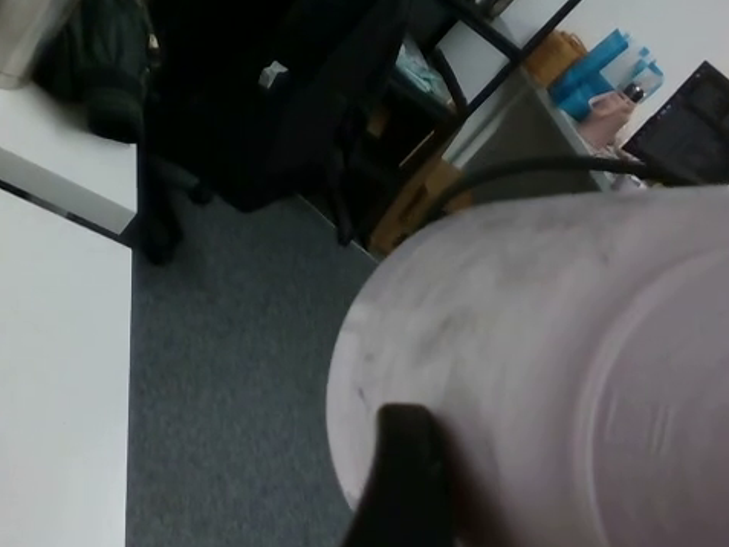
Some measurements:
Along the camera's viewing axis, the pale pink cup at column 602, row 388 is 0.095 m out.
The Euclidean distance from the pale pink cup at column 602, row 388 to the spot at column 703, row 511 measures 0.015 m.
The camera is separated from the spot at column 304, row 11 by 1.473 m.
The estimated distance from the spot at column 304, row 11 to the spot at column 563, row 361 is 1.446 m.
